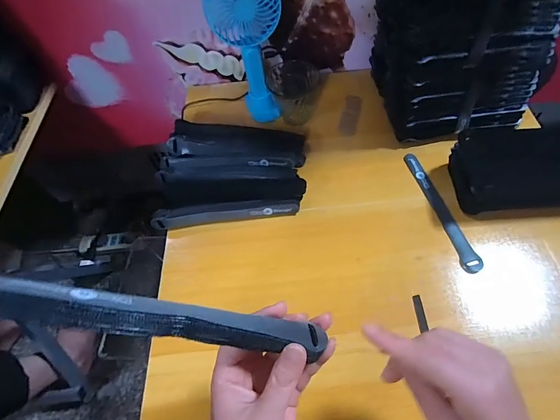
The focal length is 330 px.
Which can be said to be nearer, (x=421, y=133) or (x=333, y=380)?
(x=333, y=380)

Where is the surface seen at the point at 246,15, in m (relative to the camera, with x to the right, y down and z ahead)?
(-0.047, -0.288, 0.493)

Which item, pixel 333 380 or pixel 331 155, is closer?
pixel 333 380

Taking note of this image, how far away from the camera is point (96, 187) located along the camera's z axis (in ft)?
4.442

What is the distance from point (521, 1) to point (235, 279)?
1.715ft

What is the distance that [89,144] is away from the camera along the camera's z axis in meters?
1.322

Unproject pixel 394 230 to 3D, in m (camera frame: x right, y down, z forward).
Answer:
(0.159, 0.028, 0.437)

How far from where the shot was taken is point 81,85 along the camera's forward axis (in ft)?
2.442

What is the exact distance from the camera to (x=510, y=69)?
17.87 inches

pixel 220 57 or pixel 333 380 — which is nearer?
pixel 333 380

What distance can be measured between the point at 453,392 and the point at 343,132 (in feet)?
1.449

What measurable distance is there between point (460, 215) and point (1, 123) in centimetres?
74.4

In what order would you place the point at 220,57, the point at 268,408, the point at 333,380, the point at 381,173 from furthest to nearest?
1. the point at 220,57
2. the point at 381,173
3. the point at 333,380
4. the point at 268,408

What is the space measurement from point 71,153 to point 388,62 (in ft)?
3.954

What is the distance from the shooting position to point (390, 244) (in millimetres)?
428

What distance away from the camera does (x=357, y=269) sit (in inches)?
16.60

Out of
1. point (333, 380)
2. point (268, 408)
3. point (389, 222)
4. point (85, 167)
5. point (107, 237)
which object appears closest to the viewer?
point (268, 408)

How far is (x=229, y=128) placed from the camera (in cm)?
53.8

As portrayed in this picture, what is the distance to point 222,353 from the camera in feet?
0.799

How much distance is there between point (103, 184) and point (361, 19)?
1161 millimetres

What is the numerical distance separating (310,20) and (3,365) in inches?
36.40

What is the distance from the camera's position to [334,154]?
0.535 m

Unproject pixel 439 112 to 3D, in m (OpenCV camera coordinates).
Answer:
(0.248, -0.150, 0.482)
